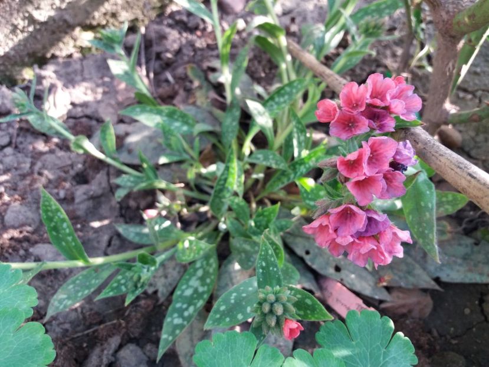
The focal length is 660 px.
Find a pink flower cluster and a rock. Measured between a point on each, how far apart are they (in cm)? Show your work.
Pink flower cluster: at (370, 107), depth ~ 31.8 cm
Rock: at (20, 217), depth ~ 47.0 cm
Difference across the image ~ 22.9 cm
Depth difference = 47.0 - 31.8 = 15.2 cm
Straight-line distance = sqrt(difference across the image**2 + depth difference**2) = sqrt(22.9**2 + 15.2**2) = 27.5 cm
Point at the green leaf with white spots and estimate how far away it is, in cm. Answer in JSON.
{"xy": [189, 298], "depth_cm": 42.0}
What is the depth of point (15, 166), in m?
0.49
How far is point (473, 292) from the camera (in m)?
0.46
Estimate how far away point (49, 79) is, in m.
0.54
